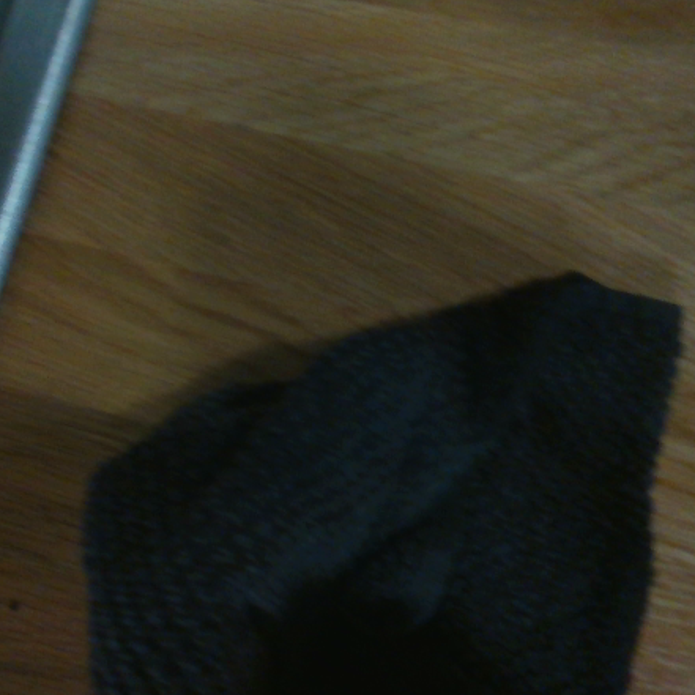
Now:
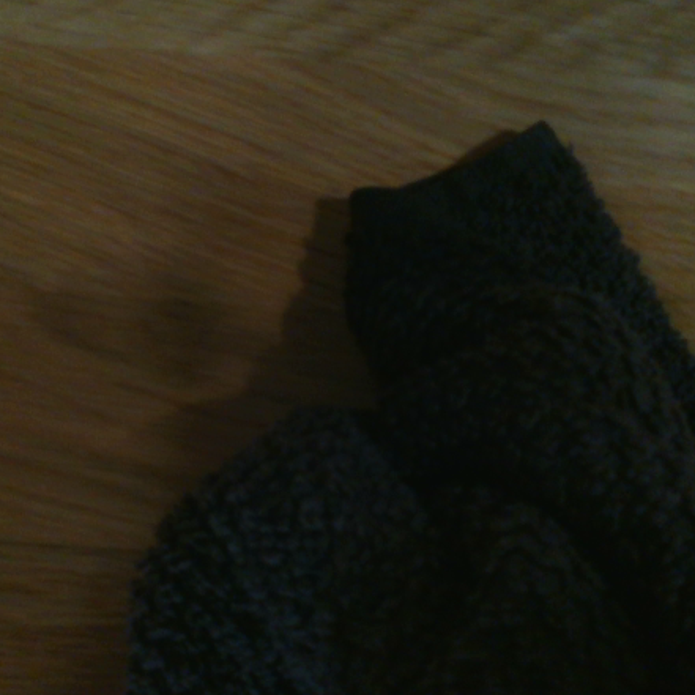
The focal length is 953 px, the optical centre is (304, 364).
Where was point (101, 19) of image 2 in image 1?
[482, 156]
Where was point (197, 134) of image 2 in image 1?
[535, 238]
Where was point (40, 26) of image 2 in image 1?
[440, 154]
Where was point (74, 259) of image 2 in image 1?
[438, 305]
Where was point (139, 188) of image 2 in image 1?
[490, 267]
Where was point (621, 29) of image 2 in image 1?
out of view
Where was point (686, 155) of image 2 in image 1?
out of view
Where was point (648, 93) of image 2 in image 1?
out of view
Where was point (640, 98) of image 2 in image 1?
out of view
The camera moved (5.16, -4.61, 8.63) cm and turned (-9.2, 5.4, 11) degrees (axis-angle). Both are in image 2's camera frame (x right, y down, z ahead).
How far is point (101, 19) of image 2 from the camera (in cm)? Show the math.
Match in image 1: (482, 156)
Lens distortion: small
Corrected for the turn = (482, 156) rotated by (9.2, -5.4, -11) degrees = (338, -31)
Shift in x = 338 - 101 = 237 px
Pixels from centre = 338 - 304 = 34 px
Depth = (focal length * move right - pixels from centre * move ahead) / shift = (953 * 5.16 - 34 * 8.63) / 237 = (4917.48 - 293.42) / 237 = 4624.06 / 237 = 19.5 cm
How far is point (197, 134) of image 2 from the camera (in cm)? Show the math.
Match in image 1: (535, 238)
Lens distortion: small
Corrected for the turn = (535, 238) rotated by (9.2, -5.4, -11) degrees = (406, 47)
Shift in x = 406 - 197 = 209 px
Pixels from centre = 406 - 304 = 102 px
Depth = (focal length * move right - pixels from centre * move ahead) / shift = (953 * 5.16 - 102 * 8.63) / 209 = (4917.48 - 880.26) / 209 = 4037.22 / 209 = 19.3 cm
